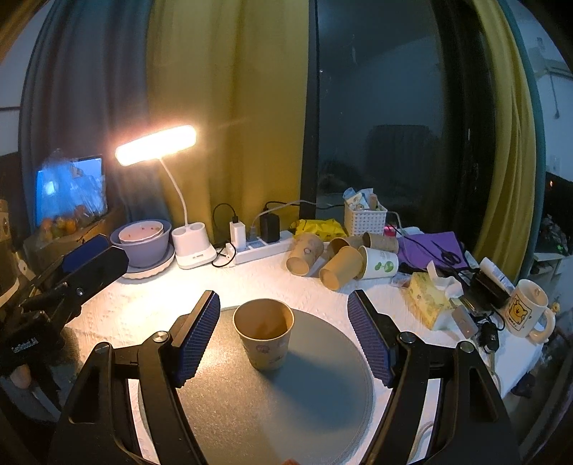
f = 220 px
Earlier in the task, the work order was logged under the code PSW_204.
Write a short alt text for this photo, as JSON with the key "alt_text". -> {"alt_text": "Black gripper jaws over a white table by a window at night, with a lit desk lamp, yellow curtains and assorted tabletop items"}
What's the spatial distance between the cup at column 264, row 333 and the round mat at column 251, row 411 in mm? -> 118
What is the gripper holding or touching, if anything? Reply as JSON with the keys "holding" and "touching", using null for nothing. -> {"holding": null, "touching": null}
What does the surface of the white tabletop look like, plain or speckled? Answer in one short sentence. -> The white tabletop has a fine speckled look.
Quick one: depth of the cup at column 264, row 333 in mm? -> 291
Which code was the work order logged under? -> PSW_204
